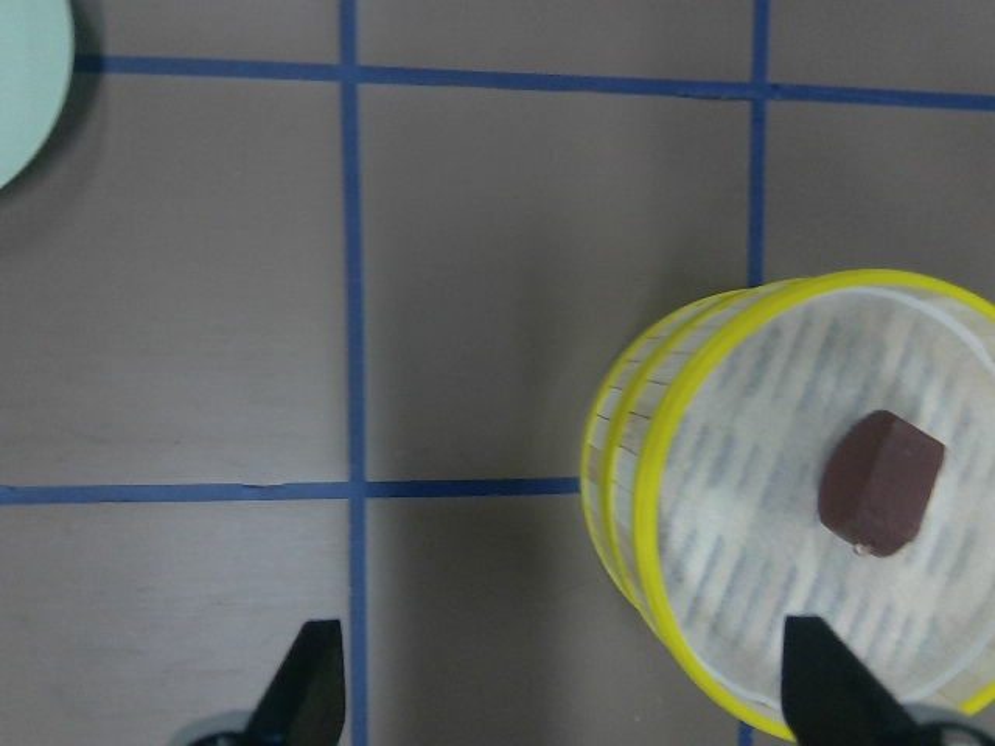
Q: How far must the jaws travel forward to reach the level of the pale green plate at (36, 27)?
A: About 24.6 cm
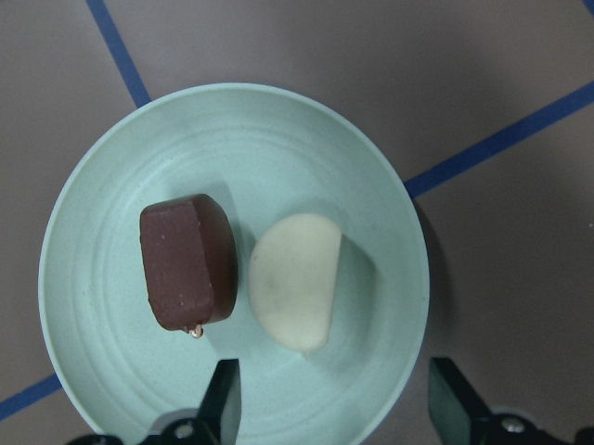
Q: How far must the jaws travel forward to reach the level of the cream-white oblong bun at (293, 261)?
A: About 3.8 cm
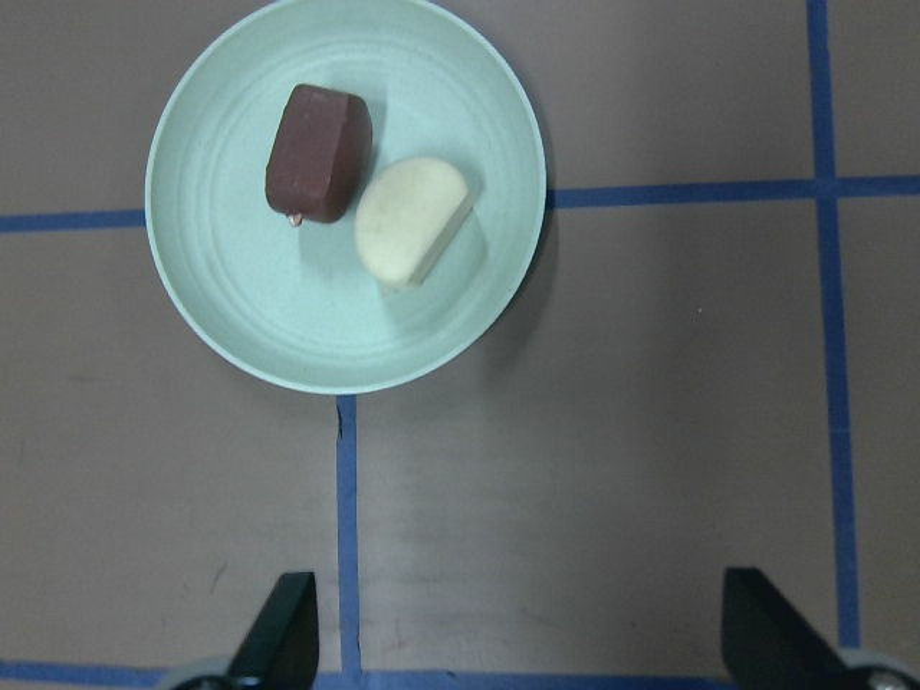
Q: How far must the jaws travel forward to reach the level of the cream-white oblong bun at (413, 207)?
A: About 15.6 cm
